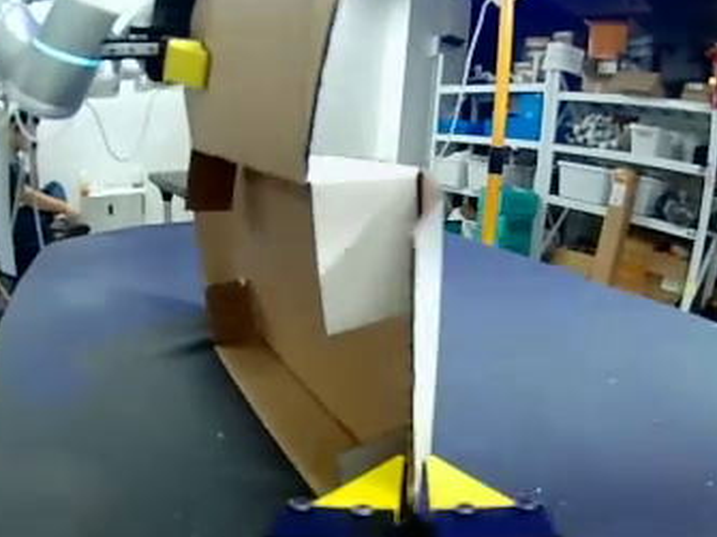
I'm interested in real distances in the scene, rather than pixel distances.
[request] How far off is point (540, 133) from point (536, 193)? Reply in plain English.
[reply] The distance of point (536, 193) from point (540, 133) is about 42.4 cm.
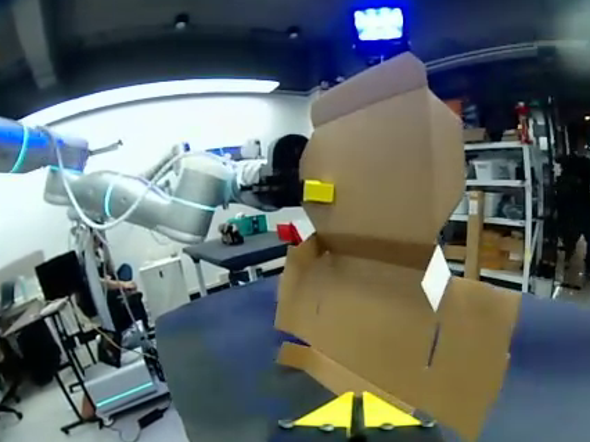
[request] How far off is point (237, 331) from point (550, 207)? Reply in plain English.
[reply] The distance of point (550, 207) from point (237, 331) is about 282.8 cm.
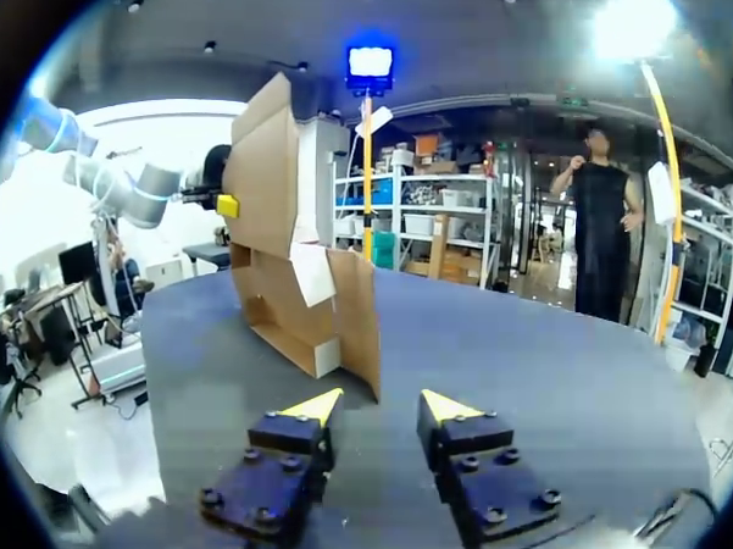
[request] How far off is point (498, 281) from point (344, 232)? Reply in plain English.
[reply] The distance of point (344, 232) from point (498, 281) is about 225.7 cm.
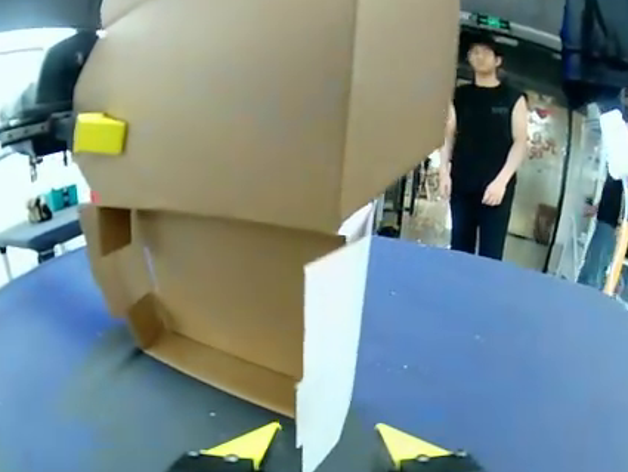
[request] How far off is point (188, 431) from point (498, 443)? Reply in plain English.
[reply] The distance of point (498, 443) from point (188, 431) is about 21.9 cm.
